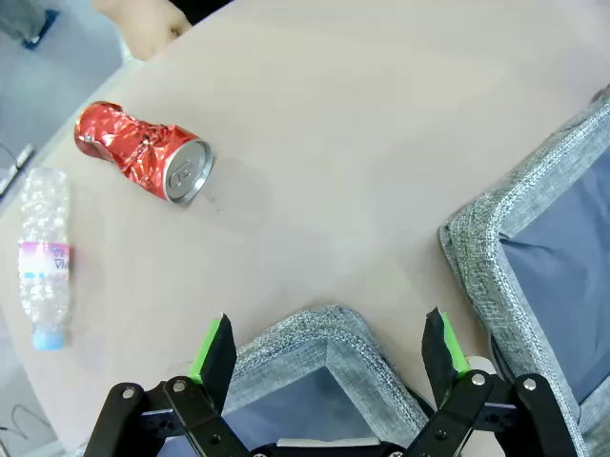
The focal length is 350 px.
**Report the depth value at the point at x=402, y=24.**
about 25.2 cm

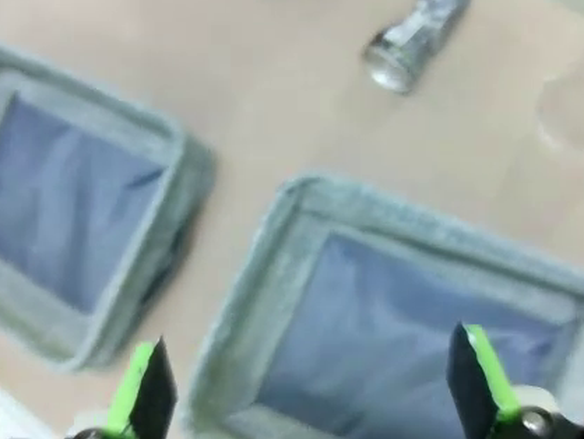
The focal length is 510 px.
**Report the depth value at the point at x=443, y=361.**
about 38.5 cm

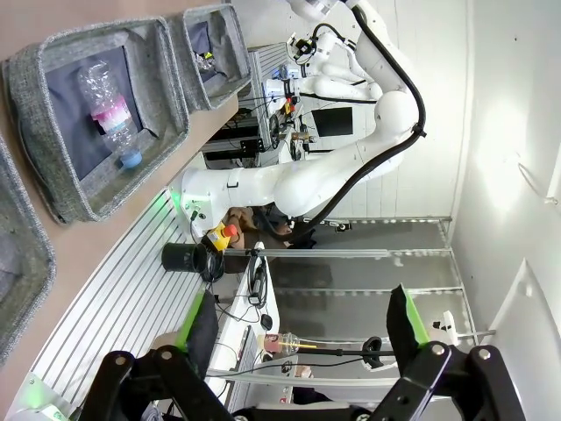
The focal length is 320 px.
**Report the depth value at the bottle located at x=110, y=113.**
about 36.9 cm

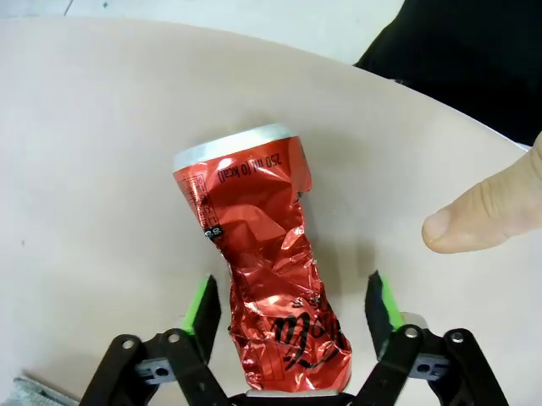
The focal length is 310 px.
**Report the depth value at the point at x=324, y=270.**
about 15.4 cm

